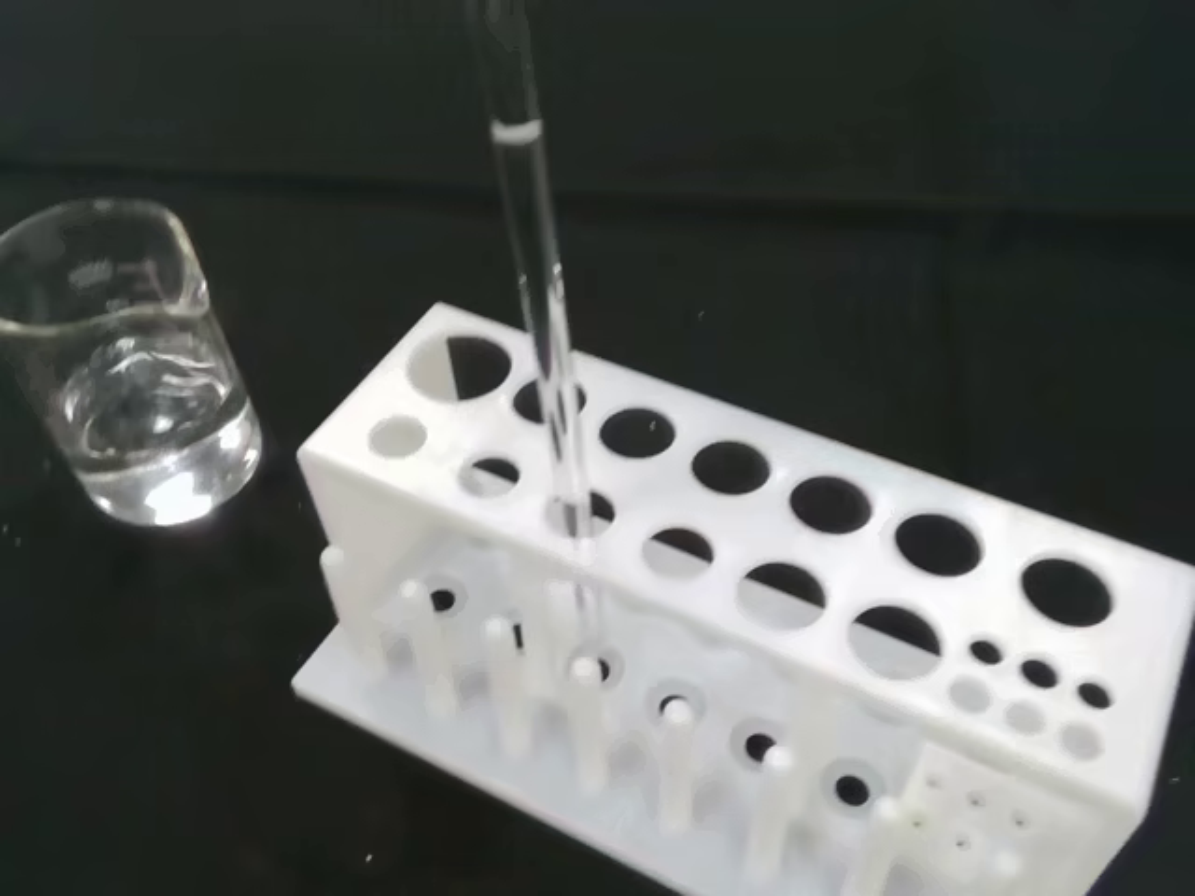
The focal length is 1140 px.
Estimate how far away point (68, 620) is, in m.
0.388
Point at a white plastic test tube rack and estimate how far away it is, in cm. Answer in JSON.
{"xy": [869, 680], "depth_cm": 26.1}
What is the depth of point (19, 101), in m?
0.609
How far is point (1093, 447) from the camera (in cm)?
42.5
